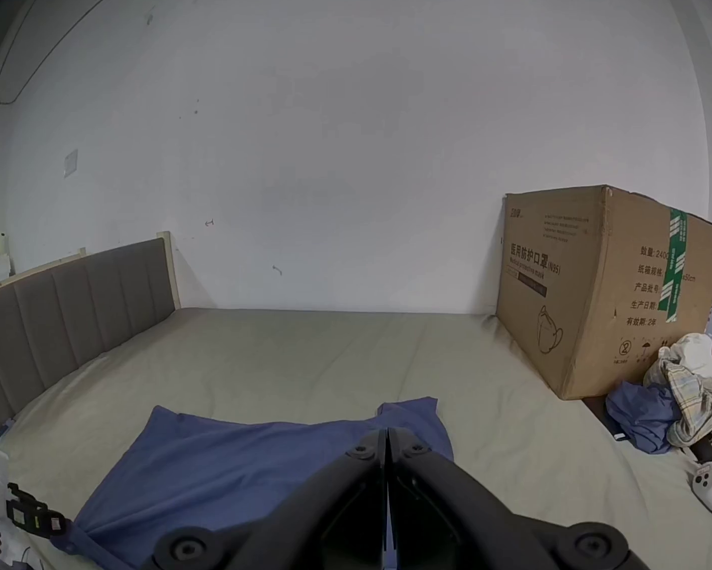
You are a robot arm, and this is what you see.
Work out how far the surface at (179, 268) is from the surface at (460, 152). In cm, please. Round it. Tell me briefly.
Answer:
About 139 cm, straight-line.
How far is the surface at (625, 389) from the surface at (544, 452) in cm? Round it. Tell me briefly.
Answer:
About 29 cm, straight-line.
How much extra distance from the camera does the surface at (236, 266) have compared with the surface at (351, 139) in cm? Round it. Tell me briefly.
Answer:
About 20 cm further away.
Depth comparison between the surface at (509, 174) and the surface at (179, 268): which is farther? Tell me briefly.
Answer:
Farther: the surface at (179, 268)
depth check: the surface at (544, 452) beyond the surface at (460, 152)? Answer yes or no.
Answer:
No
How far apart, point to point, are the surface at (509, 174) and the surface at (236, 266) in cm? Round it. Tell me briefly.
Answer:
About 122 cm apart.
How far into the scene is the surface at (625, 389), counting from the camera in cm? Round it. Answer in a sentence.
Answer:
It's 42 cm away.
